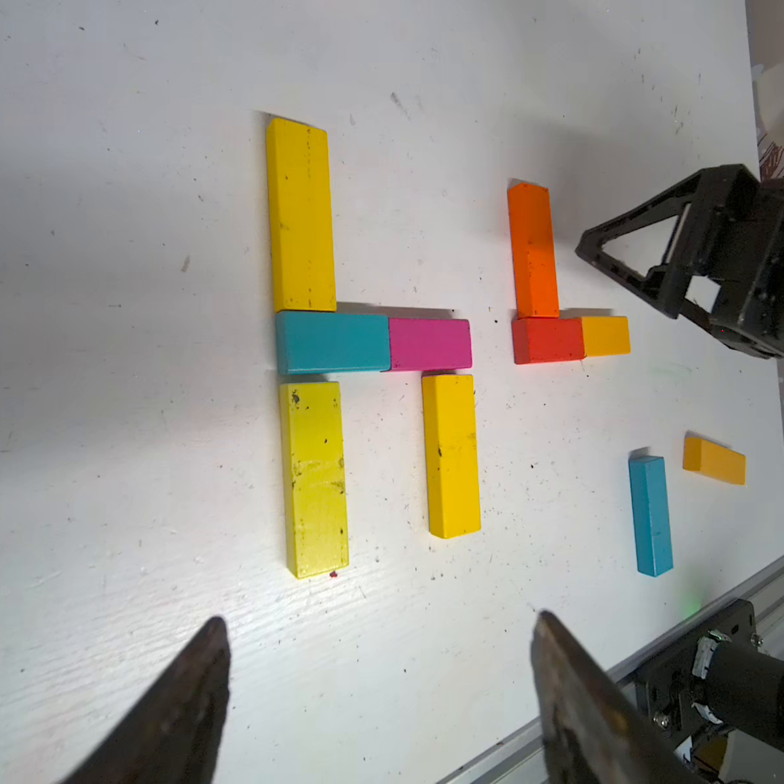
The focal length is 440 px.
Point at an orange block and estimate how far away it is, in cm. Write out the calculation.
Location: (529, 197)
Opposite edges: (527, 183), (538, 316)
Span in the image = √((538 − 527)² + (316 − 183)²) = 133 px
Actual span ≈ 8.8 cm
Distance from the camera = focal length × actual span / span in the image = 440 × 8.8 / 133 = 29.1 cm
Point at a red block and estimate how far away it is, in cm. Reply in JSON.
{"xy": [546, 338], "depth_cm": 30.6}
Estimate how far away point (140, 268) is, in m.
0.195
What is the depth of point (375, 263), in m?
0.256
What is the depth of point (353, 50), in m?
0.256
